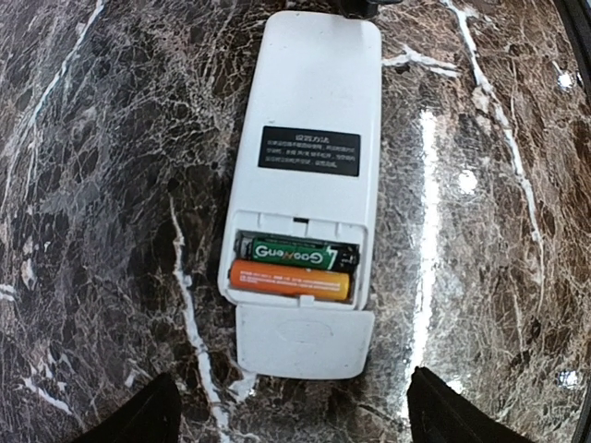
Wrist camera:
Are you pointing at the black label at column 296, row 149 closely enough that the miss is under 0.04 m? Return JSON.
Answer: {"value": false}
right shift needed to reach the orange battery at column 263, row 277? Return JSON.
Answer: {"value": false}
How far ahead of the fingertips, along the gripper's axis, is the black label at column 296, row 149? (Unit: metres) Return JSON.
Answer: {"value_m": 0.053}
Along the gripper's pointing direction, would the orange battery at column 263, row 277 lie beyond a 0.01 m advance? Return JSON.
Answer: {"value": true}
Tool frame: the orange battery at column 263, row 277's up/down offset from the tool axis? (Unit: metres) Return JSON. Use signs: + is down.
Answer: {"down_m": -0.024}
